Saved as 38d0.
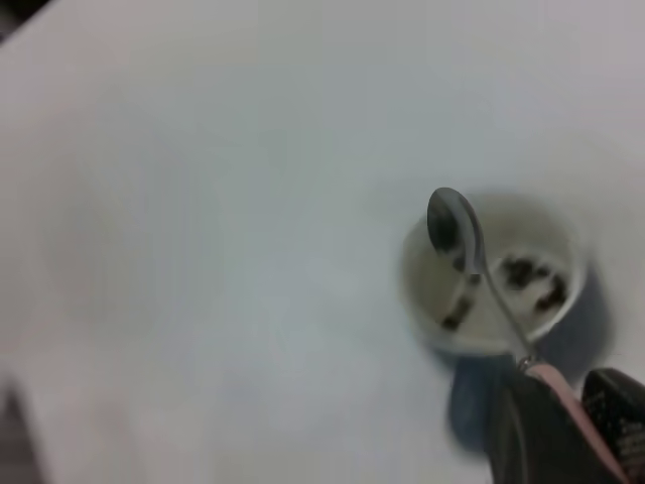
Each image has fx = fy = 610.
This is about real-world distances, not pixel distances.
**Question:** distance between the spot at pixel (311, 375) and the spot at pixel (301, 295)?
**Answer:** 0.053 metres.

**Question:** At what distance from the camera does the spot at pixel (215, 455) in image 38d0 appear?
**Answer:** 0.373 metres.

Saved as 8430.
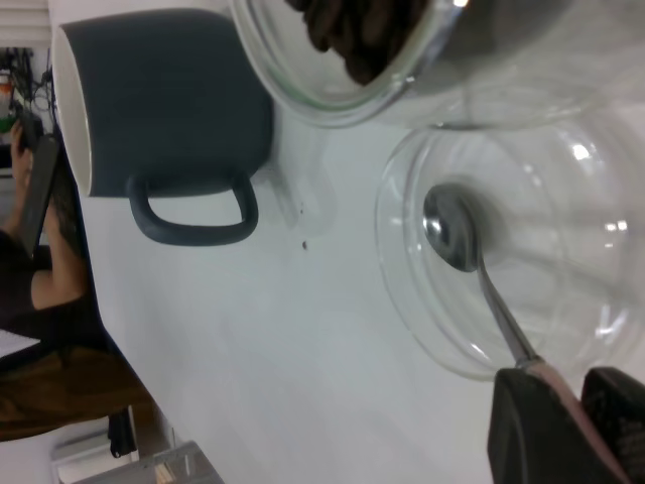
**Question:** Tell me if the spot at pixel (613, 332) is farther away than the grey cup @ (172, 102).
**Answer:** No.

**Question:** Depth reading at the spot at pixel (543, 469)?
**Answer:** 0.088 metres.

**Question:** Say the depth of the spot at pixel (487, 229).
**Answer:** 0.194 metres.

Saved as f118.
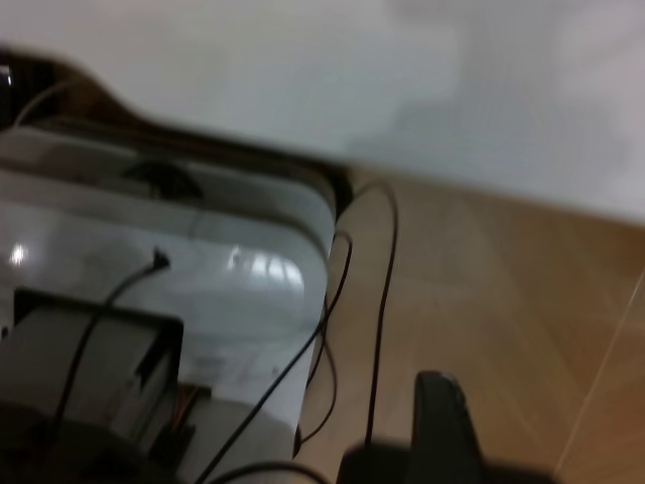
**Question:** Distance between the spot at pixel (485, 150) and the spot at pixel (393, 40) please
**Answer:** 0.083 metres.

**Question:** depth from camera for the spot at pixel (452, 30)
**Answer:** 0.338 metres.

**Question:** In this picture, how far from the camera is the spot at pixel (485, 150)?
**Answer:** 0.363 metres.

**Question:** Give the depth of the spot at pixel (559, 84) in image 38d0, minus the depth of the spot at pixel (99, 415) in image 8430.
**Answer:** -1.656 metres.

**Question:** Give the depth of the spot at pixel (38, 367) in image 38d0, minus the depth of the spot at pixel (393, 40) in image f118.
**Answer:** 0.122 metres.

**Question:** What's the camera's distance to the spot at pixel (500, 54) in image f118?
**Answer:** 0.341 metres.

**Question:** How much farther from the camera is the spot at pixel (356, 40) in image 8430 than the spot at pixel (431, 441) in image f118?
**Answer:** 0.027 metres.

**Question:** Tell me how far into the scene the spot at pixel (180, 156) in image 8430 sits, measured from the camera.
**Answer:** 0.277 metres.

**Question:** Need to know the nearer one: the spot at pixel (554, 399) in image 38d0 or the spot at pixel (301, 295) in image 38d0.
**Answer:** The spot at pixel (554, 399) in image 38d0.

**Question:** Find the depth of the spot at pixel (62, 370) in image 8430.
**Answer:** 1.962 metres.

